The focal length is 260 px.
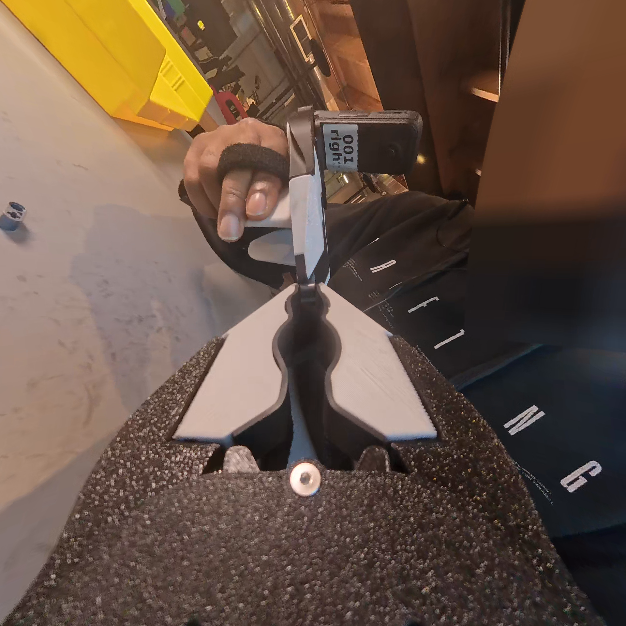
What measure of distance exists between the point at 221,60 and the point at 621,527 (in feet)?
14.237

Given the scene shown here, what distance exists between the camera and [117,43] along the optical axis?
0.896 ft

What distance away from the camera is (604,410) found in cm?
21.5

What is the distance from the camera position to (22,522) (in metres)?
0.086

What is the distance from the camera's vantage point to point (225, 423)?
67 millimetres

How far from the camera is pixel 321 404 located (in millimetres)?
266

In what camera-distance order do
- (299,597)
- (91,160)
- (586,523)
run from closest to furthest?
1. (299,597)
2. (586,523)
3. (91,160)

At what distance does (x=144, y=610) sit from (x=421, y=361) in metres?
0.081

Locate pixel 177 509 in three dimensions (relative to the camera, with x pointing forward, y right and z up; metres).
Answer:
(0.047, -0.024, -0.036)

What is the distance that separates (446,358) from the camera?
0.258 meters

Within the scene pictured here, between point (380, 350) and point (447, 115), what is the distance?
485.6 cm

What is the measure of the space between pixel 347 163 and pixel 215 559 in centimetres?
26.9

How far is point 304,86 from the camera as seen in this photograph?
4819mm

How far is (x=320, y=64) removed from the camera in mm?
3151

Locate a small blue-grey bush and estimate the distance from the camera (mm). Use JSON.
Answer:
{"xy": [13, 216], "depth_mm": 138}

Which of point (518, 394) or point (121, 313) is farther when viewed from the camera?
point (518, 394)

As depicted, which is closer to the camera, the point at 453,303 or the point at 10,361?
the point at 10,361

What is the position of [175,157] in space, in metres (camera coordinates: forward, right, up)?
(0.418, -0.218, 0.248)
